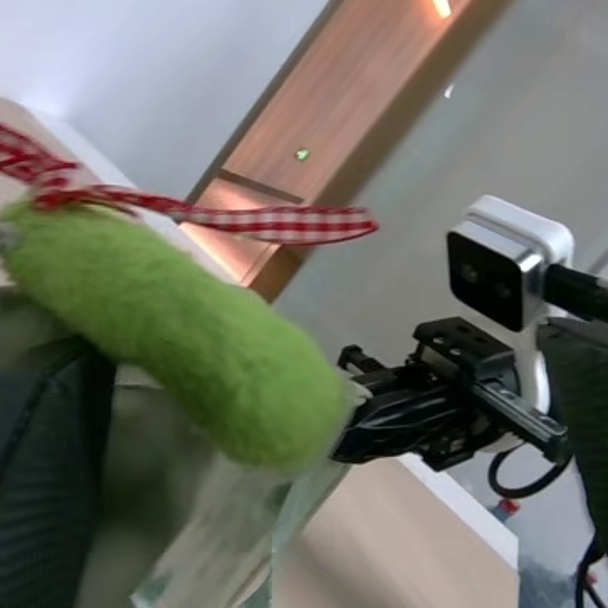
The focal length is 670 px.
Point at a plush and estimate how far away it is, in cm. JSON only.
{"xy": [180, 330], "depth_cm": 8.2}
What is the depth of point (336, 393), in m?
0.087
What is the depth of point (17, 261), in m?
0.096
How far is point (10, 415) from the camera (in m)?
0.068
